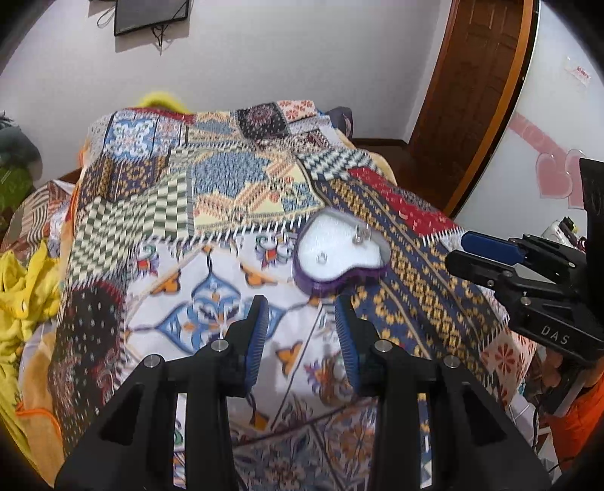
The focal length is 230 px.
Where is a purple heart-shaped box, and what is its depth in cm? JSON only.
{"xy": [332, 227], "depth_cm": 25.9}
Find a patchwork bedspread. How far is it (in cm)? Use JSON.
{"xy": [189, 210], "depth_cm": 26.9}
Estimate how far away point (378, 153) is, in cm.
187.6
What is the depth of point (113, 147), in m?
0.360
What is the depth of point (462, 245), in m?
0.165
